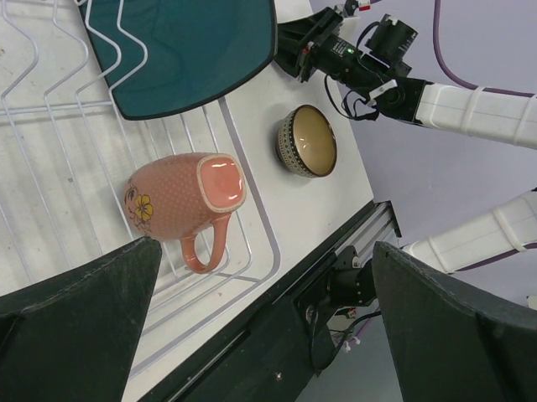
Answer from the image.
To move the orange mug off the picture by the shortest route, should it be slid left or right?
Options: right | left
left
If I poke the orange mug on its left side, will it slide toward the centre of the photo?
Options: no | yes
yes
